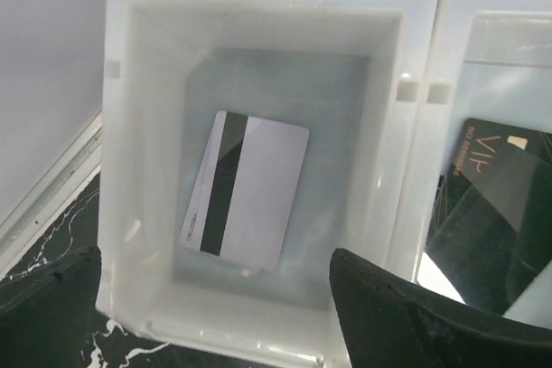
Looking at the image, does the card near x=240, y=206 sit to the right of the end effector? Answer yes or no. Yes
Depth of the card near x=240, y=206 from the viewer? Roughly 23.1 centimeters
